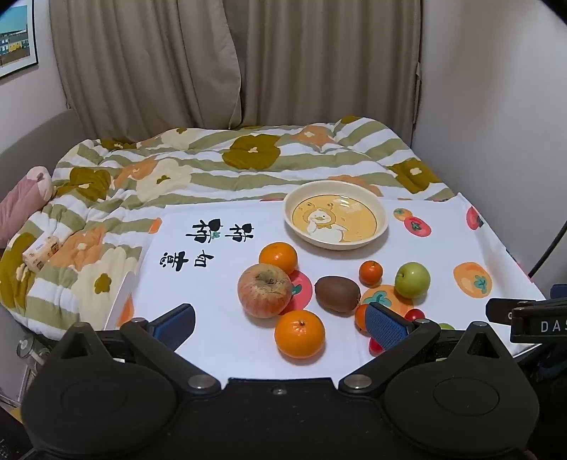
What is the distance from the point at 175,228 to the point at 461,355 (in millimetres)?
521

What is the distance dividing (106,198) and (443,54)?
1.741 meters

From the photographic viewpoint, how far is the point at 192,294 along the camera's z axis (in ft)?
1.279

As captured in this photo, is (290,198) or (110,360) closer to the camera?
(110,360)

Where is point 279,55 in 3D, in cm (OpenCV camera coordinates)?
(0.1, -100.3, 112.7)

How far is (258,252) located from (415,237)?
0.300m

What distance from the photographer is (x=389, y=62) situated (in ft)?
3.716

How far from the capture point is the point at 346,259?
43.1cm

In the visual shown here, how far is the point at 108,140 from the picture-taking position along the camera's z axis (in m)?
1.269

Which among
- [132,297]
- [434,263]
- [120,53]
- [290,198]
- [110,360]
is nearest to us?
[110,360]

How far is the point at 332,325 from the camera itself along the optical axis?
345mm

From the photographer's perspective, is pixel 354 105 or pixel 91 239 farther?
pixel 354 105

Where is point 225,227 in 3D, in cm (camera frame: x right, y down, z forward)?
(-10.4, -3.5, 50.1)

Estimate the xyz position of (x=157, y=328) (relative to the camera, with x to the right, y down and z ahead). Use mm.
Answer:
(-53, 36, 102)

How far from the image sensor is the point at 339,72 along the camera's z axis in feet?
3.954

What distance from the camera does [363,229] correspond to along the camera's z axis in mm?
475

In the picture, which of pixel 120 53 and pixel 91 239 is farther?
pixel 120 53

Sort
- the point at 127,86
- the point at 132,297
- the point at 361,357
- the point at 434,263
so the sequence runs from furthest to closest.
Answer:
1. the point at 127,86
2. the point at 434,263
3. the point at 132,297
4. the point at 361,357

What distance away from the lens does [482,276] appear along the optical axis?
382 mm

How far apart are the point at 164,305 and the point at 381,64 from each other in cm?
156.1

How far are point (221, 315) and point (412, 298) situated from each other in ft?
0.922

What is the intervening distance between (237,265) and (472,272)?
42.8 centimetres

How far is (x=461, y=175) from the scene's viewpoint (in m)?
1.001
